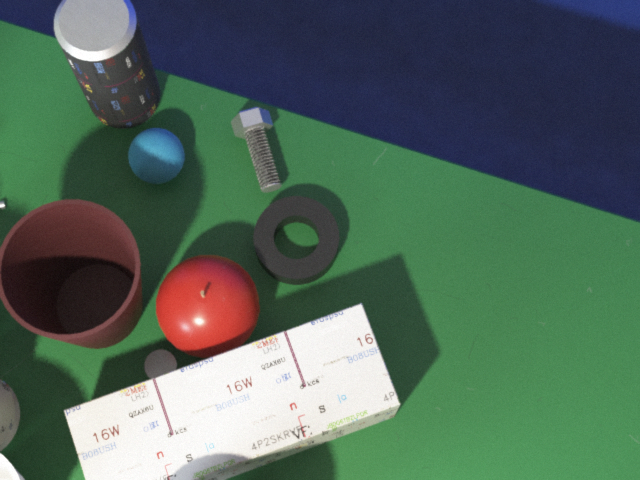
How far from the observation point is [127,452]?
2.586ft

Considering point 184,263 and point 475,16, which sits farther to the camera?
point 475,16

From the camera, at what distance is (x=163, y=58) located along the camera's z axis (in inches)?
72.99

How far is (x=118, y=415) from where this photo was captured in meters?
0.794

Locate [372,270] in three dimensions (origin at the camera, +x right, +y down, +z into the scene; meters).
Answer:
(0.038, 0.022, 0.891)

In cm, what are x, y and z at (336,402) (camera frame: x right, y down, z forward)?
(1.1, 10.4, 79.7)

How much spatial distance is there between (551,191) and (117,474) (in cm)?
118.2

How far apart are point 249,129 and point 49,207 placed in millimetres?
173

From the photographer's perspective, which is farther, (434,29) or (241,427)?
(434,29)

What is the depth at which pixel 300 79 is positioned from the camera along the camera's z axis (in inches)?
69.02

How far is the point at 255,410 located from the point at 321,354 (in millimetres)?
55

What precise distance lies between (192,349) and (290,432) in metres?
0.092

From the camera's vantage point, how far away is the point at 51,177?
0.909m

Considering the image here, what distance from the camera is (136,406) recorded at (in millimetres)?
796

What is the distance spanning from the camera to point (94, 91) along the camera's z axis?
2.779 feet

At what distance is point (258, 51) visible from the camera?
5.598ft

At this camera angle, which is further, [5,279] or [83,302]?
[83,302]
